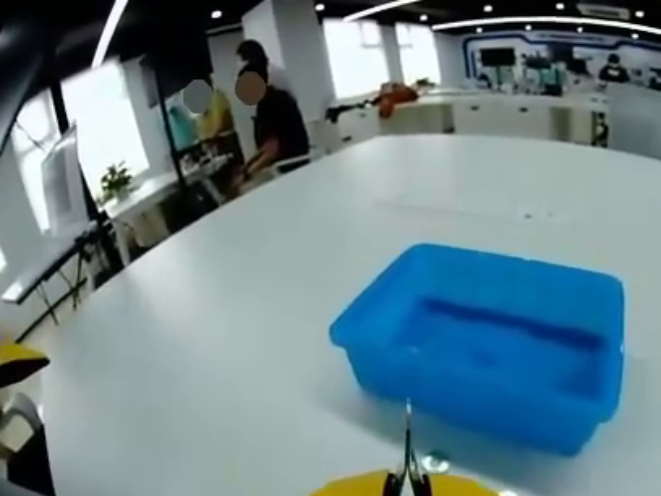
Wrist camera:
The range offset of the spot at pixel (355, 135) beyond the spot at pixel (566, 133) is 1.0 metres.
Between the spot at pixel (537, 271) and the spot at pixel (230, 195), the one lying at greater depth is the spot at pixel (230, 195).
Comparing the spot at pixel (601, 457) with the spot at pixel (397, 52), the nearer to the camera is the spot at pixel (601, 457).
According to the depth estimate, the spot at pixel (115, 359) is 0.3 metres from the camera.
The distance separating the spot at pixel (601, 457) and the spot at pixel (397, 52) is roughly 6.5 metres.
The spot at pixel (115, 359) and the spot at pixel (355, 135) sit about 3.3 metres from each other.
